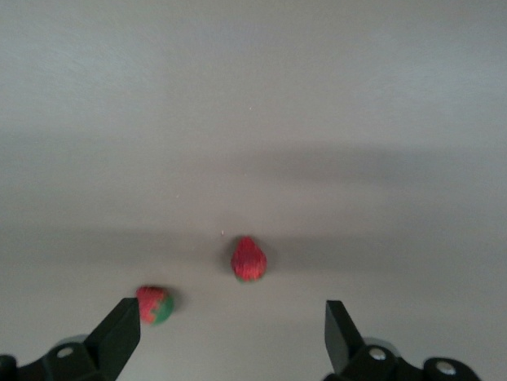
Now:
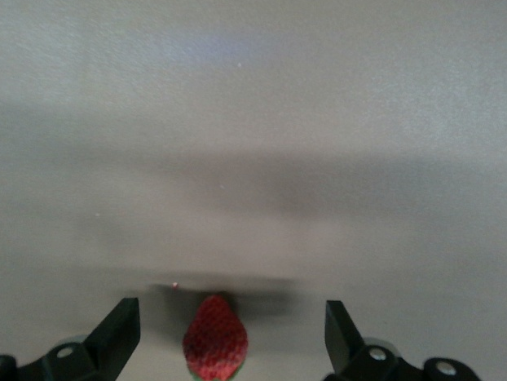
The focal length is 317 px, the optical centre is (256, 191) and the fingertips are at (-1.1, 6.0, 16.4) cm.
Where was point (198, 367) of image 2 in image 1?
[241, 272]
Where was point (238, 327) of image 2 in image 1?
[261, 252]
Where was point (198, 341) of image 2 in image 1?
[239, 259]
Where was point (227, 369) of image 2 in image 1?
[257, 273]
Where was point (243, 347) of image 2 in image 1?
[264, 262]
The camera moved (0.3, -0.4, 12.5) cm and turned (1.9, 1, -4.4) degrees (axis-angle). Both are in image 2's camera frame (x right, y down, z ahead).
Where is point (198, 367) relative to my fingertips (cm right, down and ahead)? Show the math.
Same point in image 1: (241, 272)
Lens distortion: small
With the camera's turn undone = (241, 272) rotated by (-1.9, -1, 4.4) degrees = (229, 282)
Shift in y = 282 - 367 = -85 px
Pixels from centre = 282 - 191 = 91 px
Depth = (focal length * move down - pixels from centre * move ahead) / shift = (317 * (-0.4) - 91 * 12.5) / (-85) = (-126.8 - 1137.5) / (-85) = -1264.3 / (-85) = 14.9 cm
Right of the camera = (x - centre x) * depth / focal length = (198 - 256) * 14.9 / 317 = -2.7 cm
Down from the camera = (y - centre y) * depth / focal length = (367 - 191) * 14.9 / 317 = 8.3 cm
Offset = (right, down, depth) - fingertips = (-2.7, 8.3, 14.9) - (-1.1, 6.0, 16.4) = (-1.6, 2.3, -1.5) cm
Between the fingers? no
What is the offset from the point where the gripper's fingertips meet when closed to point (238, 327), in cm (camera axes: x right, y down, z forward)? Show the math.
Same point in image 1: (261, 252)
Lens distortion: small
With the camera's turn undone = (261, 252) rotated by (-1.9, -1, 4.4) degrees = (250, 263)
Shift in y = 263 - 327 = -64 px
Pixels from centre = 263 - 191 = 72 px
Depth = (focal length * move down - pixels from centre * move ahead) / shift = (317 * (-0.4) - 72 * 12.5) / (-64) = (-126.8 - 900) / (-64) = -1026.8 / (-64) = 16.0 cm
Right of the camera = (x - centre x) * depth / focal length = (238 - 256) * 16.0 / 317 = -0.9 cm
Down from the camera = (y - centre y) * depth / focal length = (327 - 191) * 16.0 / 317 = 6.9 cm
Offset = (right, down, depth) - fingertips = (-0.9, 6.9, 16.0) - (-1.1, 6.0, 16.4) = (0.2, 0.9, -0.4) cm
Between the fingers? yes
